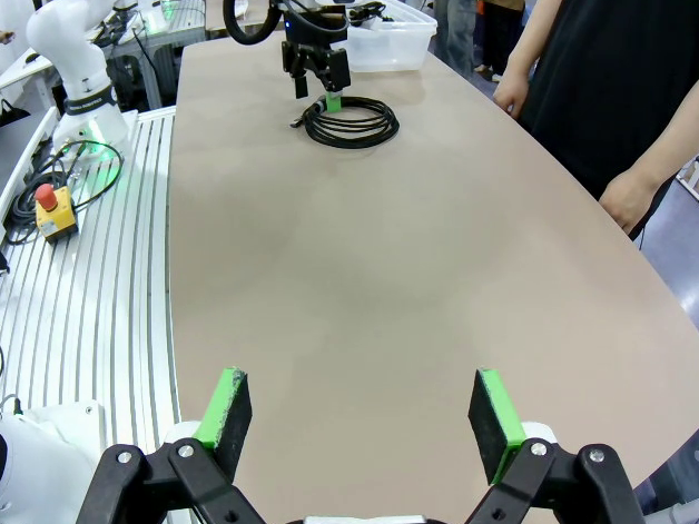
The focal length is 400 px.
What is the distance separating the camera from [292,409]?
0.319 m

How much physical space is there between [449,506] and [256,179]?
441 mm

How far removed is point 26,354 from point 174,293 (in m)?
0.348

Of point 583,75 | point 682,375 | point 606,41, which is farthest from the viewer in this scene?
point 583,75

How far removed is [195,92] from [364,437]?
0.697 meters

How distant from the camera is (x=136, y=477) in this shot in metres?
0.075

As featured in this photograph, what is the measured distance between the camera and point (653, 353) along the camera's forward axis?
14.20 inches

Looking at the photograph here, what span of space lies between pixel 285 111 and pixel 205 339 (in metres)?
0.439

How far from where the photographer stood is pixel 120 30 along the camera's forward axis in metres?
1.536

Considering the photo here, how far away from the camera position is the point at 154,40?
1586mm

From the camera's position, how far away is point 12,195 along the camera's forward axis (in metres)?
0.671

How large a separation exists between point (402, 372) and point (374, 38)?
0.643 metres

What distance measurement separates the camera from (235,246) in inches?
17.25

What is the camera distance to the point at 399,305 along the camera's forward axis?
1.298 ft

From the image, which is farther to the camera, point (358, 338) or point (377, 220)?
point (377, 220)

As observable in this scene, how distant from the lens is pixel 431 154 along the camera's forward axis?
58.0 centimetres

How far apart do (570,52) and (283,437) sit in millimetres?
773

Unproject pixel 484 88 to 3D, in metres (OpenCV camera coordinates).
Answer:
(1.096, -1.416, 2.938)

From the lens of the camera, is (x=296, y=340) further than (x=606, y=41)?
No

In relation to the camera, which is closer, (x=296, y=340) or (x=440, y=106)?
(x=296, y=340)

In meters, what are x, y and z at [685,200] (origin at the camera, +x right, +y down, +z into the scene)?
(2.489, -0.477, 2.213)

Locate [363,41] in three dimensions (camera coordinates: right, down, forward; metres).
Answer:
(0.027, -0.431, 0.706)

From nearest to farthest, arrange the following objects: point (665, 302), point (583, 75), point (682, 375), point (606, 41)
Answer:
point (682, 375)
point (665, 302)
point (606, 41)
point (583, 75)
